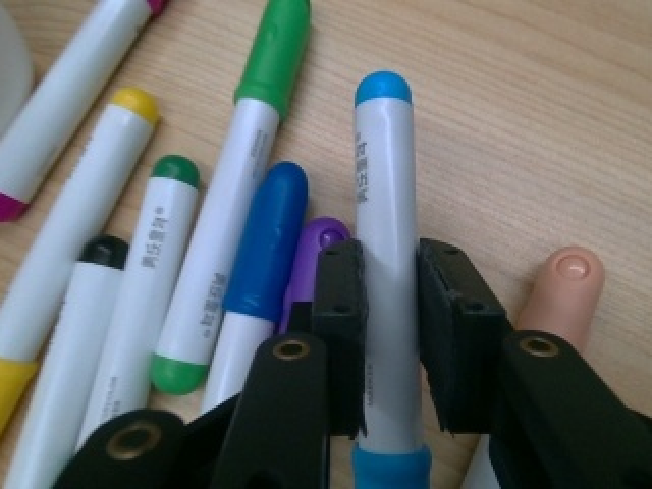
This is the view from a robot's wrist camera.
Of the light-blue cap at pixel (392, 469) and pixel (593, 461), the camera is farther from the light-blue cap at pixel (392, 469).
The distance between the lens and pixel (365, 141) is 9.8 cm.
The real-world distance between pixel (7, 306) and the light-blue cap at pixel (392, 469) is approximately 11.5 cm.
Pixel (200, 300) is more remote from the camera than pixel (432, 245) by 3.5 cm.
